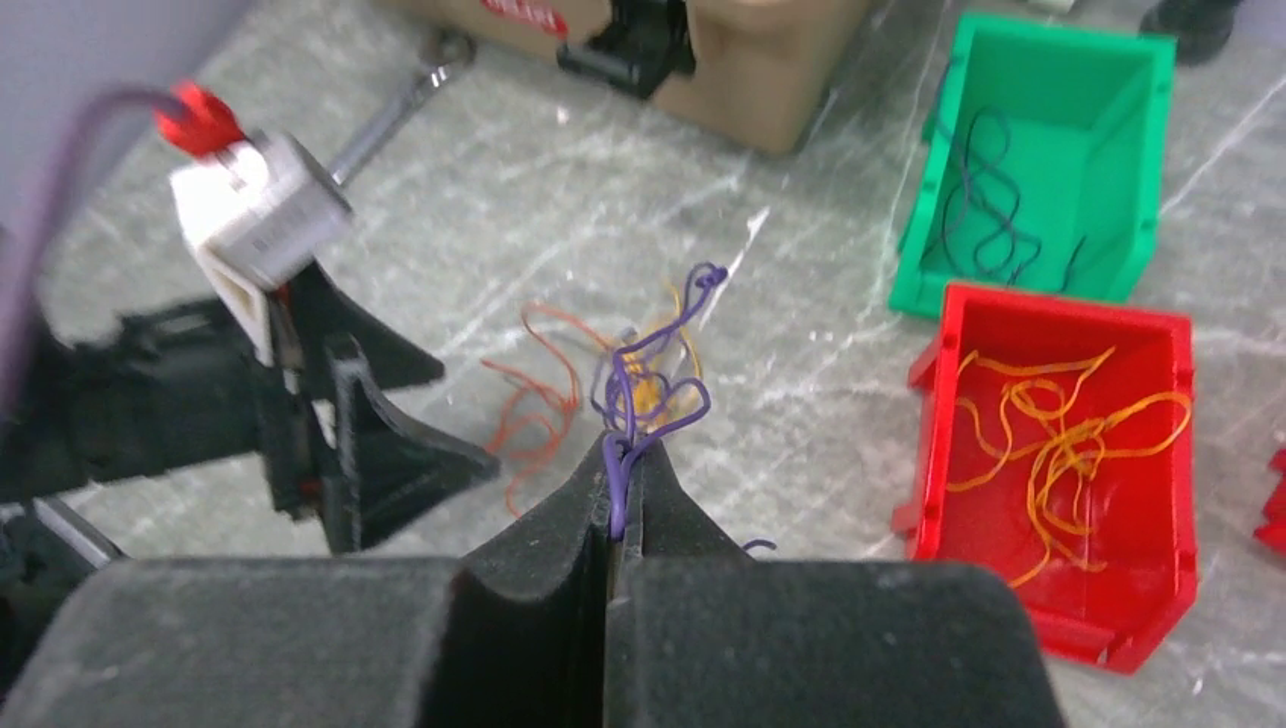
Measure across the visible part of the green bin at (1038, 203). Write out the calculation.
Real size ≈ 12.2 cm
Edges: (927, 161), (1159, 193)
Size in pixels = √((1159 - 927)² + (193 - 161)²) = 234 px
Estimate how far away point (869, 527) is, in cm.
39.5
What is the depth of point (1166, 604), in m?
0.300
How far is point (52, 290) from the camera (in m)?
0.527
